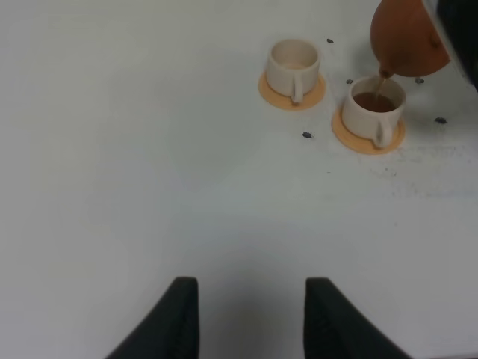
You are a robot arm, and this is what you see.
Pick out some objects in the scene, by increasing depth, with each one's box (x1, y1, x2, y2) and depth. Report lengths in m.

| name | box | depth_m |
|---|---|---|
| white cup | [342, 76, 406, 148] | 0.464 |
| round wooden coaster | [332, 108, 406, 155] | 0.482 |
| round wooden coaster | [258, 72, 326, 111] | 0.523 |
| white cup | [266, 39, 320, 103] | 0.532 |

